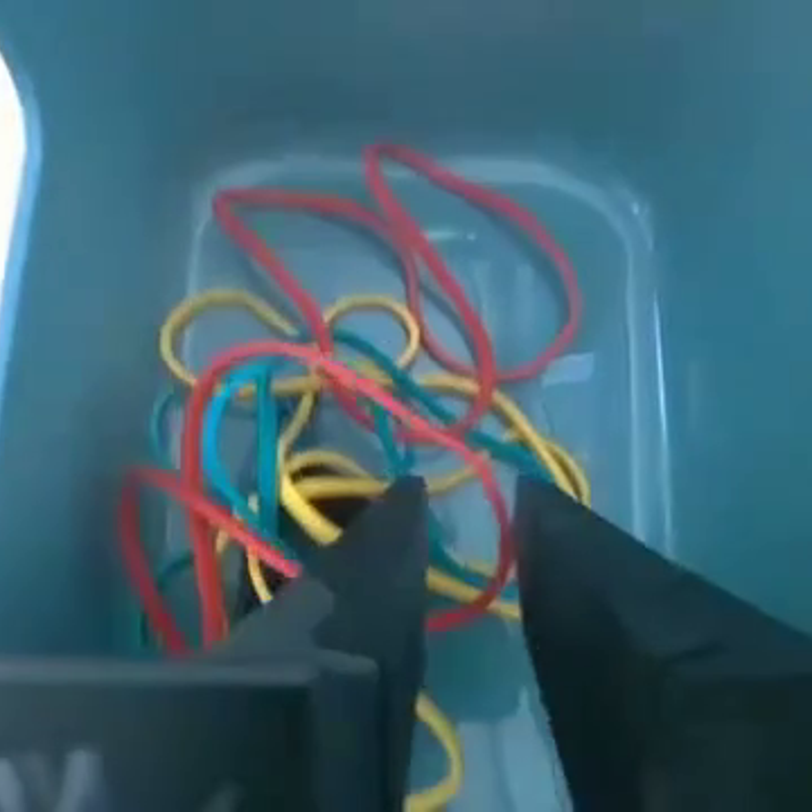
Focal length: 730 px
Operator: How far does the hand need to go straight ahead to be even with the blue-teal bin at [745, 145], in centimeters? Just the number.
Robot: 5
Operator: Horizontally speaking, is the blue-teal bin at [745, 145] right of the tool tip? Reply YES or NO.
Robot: YES
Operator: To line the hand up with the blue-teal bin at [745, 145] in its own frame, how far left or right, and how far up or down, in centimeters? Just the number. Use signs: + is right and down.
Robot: (6, -5)
